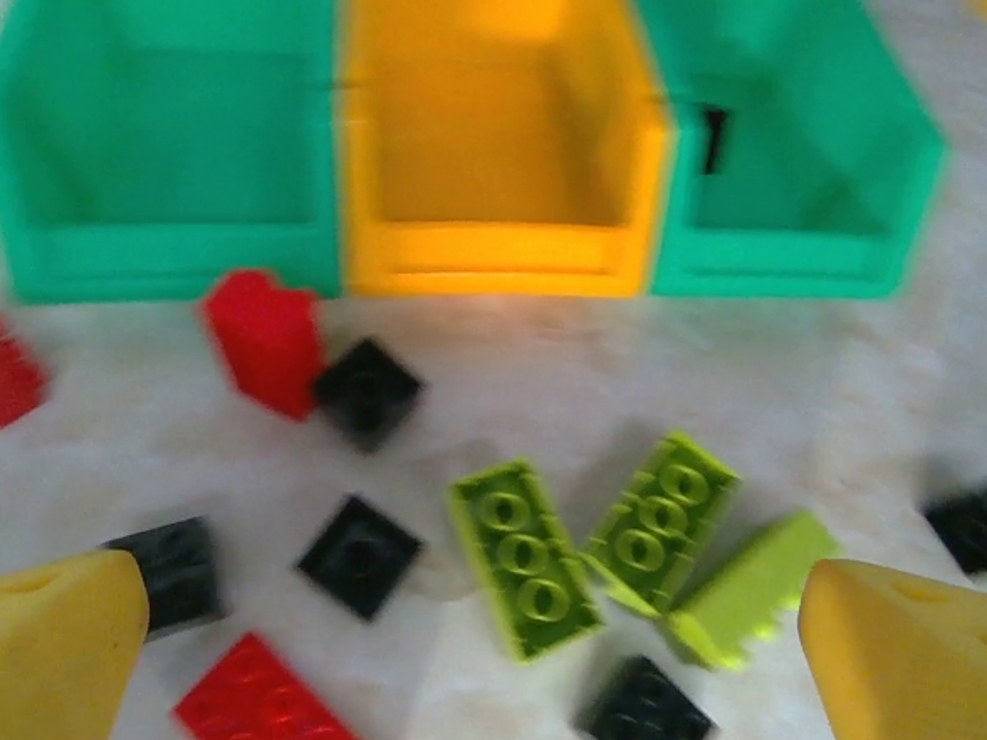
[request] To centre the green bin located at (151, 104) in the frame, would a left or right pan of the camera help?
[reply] left
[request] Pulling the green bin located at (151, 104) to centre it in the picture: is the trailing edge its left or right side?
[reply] left
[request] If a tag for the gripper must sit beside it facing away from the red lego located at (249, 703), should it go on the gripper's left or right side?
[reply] right
